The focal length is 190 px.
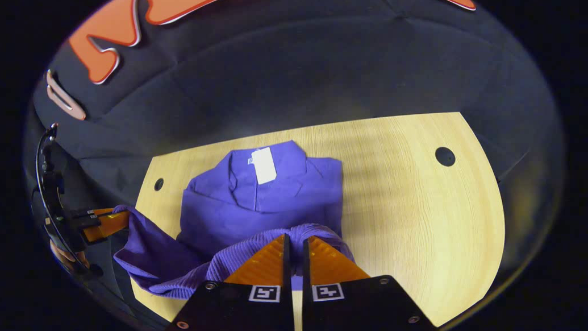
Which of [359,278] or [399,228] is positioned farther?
[399,228]

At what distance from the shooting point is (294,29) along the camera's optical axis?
0.162m

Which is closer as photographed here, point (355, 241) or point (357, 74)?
point (357, 74)

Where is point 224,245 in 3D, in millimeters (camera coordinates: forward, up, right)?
(317, -184, -138)

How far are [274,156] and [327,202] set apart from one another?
0.173 m

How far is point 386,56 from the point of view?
20.0 cm

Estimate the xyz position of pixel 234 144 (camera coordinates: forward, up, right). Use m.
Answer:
(0.491, 0.066, -0.166)

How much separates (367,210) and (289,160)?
0.204 metres

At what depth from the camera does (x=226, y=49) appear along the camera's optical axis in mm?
184

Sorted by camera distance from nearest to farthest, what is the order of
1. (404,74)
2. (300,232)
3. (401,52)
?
(300,232) → (401,52) → (404,74)

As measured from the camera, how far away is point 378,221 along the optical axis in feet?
0.955

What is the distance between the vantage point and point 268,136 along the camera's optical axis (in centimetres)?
47.1

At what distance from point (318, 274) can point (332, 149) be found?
34.9 cm

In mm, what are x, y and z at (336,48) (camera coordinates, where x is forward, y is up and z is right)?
(195, 180, 60)

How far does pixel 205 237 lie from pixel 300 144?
0.328 metres

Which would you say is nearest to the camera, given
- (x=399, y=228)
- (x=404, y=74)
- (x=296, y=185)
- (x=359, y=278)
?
(x=359, y=278)

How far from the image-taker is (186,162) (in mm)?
518

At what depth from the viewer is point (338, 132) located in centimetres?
42.8

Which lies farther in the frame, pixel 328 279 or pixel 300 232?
pixel 300 232

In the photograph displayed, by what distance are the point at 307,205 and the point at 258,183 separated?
0.412 feet

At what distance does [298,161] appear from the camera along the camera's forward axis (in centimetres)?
39.6

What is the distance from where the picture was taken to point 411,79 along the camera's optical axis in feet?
0.798

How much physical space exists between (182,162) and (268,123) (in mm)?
342
